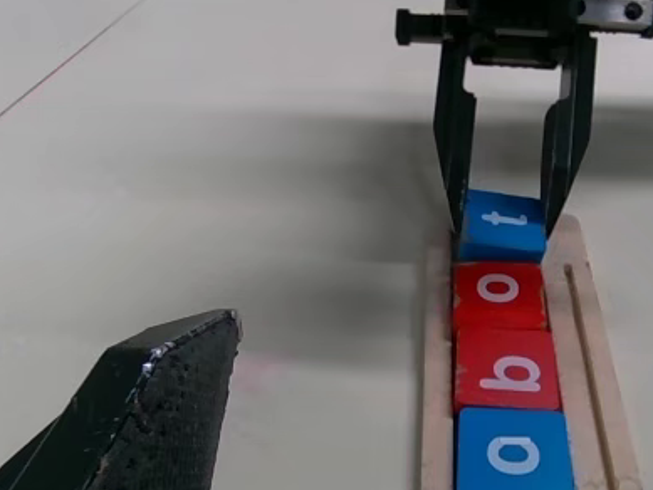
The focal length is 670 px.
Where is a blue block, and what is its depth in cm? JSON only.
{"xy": [512, 455], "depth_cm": 18.2}
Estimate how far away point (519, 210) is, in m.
0.251
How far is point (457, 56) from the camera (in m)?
0.237
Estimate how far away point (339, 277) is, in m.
0.251
